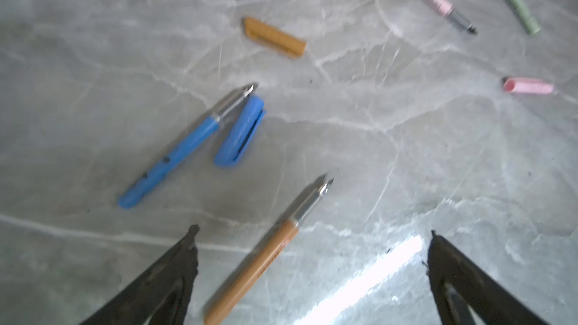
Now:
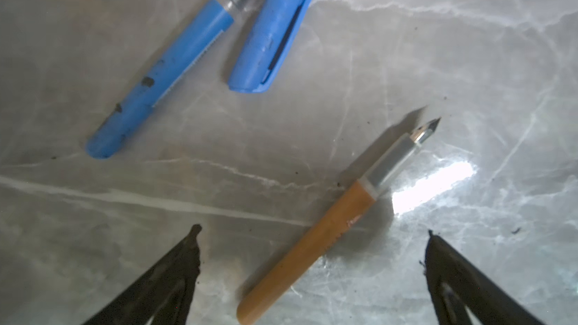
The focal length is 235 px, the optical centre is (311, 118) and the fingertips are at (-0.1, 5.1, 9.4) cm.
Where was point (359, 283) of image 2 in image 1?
[291, 295]
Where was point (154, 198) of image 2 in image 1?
[154, 237]
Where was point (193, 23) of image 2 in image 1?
[197, 128]
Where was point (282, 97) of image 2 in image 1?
[244, 169]
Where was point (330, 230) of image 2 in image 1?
[271, 251]
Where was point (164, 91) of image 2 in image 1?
[174, 165]
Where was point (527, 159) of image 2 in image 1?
[388, 203]
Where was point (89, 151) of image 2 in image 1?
[120, 203]
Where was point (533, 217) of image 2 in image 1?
[396, 240]
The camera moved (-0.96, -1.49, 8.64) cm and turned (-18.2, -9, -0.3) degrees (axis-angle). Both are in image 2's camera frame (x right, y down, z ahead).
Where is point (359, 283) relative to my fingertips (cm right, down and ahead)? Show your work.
Same point in image 1: (291, 295)
Lens distortion: small
With the camera's turn undone = (291, 295) rotated by (18.2, 9, 0.3) degrees = (328, 198)
Disparity in y = 198 − 283 = -85 px
Pixels from centre = 198 − 118 = 80 px
Depth = (focal length × move down − pixels from centre × move ahead) ÷ disparity = (235 × (-1.49) − 80 × 8.64) ÷ (-85) = (-350.15 − 691.2) ÷ (-85) = -1041.35 ÷ (-85) = 12.3 cm
Right of the camera ≈ 2.5 cm
Down from the camera ≈ 8.1 cm
From the fingertips = (right, down, depth) − fingertips = (2.5, 8.1, 12.3) − (-0.1, 5.1, 9.4) = (2.6, 3.0, 2.9) cm
Between the fingers? no
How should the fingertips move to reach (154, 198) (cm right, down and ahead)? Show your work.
Same point in image 1: (154, 237)
Lens distortion: small
With the camera's turn undone = (154, 237) rotated by (18.2, 9, 0.3) degrees = (214, 148)
Disparity in x = 214 − 154 = 60 px
Pixels from centre = 214 − 311 = -97 px
Depth = (focal length × move right − pixels from centre × move ahead) ÷ disparity = (235 × (-0.96) − (-97) × 8.64) ÷ 60 = (-225.6 − (-838.08)) ÷ 60 = 612.48 ÷ 60 = 10.2 cm
Right of the camera ≈ -6.8 cm
Down from the camera ≈ 3.2 cm
From the fingertips = (right, down, depth) − fingertips = (-6.8, 3.2, 10.2) − (-0.1, 5.1, 9.4) = (-6.7, -1.9, 0.8) cm
Between the fingers? no
